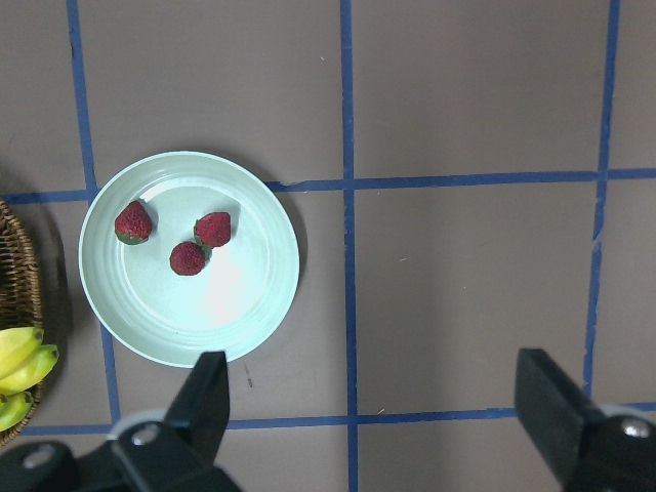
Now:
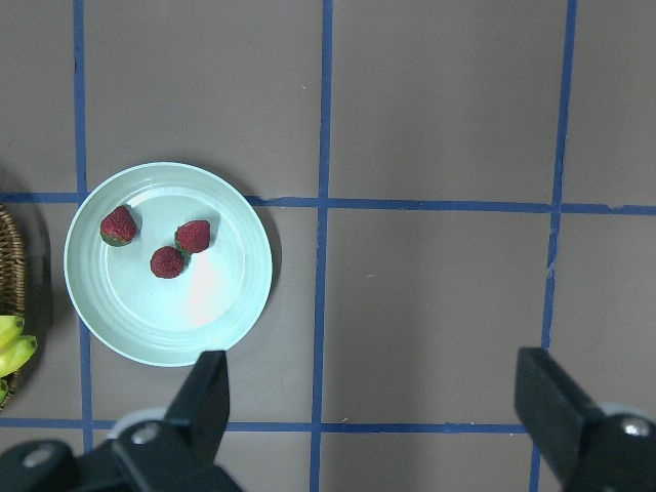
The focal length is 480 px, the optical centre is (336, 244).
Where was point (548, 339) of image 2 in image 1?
[595, 317]
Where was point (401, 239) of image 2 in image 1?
[434, 219]
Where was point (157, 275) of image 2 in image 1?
[178, 272]
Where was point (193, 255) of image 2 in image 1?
[214, 249]
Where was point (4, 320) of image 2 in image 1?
[22, 332]
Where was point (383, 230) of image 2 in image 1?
[415, 210]
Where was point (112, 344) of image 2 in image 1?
[136, 348]
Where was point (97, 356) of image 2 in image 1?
[122, 360]
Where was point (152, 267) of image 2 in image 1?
[171, 264]
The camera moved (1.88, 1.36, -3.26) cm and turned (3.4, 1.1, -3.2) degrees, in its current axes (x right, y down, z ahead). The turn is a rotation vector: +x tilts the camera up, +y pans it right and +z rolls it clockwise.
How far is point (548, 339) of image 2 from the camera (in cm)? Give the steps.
Match in image 1: (595, 317)
Lens distortion: small
With the camera's turn undone = (595, 317) rotated by (-3.4, -1.1, 3.2) degrees = (581, 360)
Disparity in x = 581 − 548 = 33 px
Pixels from centre = 581 − 336 = 245 px
Depth = (focal length × move right − pixels from centre × move ahead) / disparity = (480 × 1.88 − 245 × (-3.26)) / 33 = (902.4 − (-798.7)) / 33 = 1701.1 / 33 = 51.5 cm
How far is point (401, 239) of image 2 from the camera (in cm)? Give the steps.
Match in image 1: (434, 219)
Lens distortion: small
With the camera's turn undone = (434, 219) rotated by (-3.4, -1.1, 3.2) degrees = (425, 253)
Disparity in x = 425 − 401 = 24 px
Pixels from centre = 425 − 336 = 89 px
Depth = (focal length × move right − pixels from centre × move ahead) / disparity = (480 × 1.88 − 89 × (-3.26)) / 24 = (902.4 − (-290.14)) / 24 = 1192.54 / 24 = 49.7 cm
